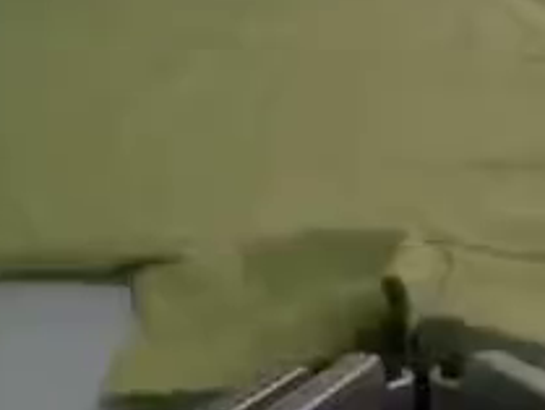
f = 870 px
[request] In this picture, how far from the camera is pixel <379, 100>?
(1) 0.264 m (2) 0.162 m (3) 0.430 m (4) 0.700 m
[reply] 3
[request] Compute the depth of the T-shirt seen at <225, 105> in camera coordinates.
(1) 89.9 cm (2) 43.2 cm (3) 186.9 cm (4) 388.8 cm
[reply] 2
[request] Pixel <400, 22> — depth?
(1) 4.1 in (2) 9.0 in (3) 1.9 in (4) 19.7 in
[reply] 4
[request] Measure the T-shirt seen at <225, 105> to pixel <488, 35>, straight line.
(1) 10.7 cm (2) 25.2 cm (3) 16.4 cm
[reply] 3
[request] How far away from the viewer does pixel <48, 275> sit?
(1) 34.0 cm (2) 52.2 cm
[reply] 1
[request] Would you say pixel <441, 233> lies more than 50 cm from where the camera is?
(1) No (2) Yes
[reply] 1
